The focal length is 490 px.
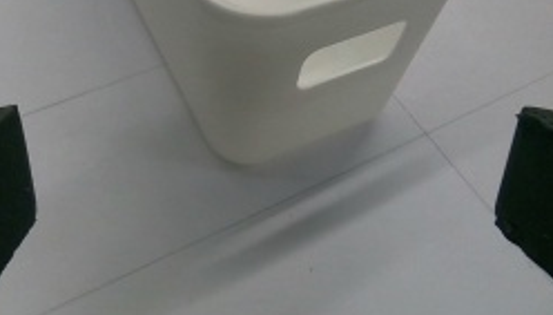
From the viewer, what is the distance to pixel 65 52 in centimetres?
23.9

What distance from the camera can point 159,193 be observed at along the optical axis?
20.3 centimetres

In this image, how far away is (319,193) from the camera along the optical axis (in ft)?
0.690

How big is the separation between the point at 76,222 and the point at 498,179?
0.183 meters

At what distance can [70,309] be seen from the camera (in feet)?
0.572

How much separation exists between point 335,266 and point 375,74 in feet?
0.250

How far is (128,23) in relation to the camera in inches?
9.94

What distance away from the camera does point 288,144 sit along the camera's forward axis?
0.205 meters

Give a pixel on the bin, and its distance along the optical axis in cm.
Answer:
(264, 74), 15.3 cm

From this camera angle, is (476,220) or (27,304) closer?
(27,304)

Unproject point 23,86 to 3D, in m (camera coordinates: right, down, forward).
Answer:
(-0.123, -0.035, 0.226)

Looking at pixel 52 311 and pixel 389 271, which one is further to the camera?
pixel 389 271

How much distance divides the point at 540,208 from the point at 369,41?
164mm

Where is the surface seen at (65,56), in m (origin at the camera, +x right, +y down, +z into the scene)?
(-0.107, -0.051, 0.237)

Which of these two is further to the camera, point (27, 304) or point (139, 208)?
point (139, 208)

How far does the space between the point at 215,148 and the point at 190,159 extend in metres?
0.014

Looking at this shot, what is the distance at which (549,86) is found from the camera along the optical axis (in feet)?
0.837

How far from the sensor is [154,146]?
215 millimetres
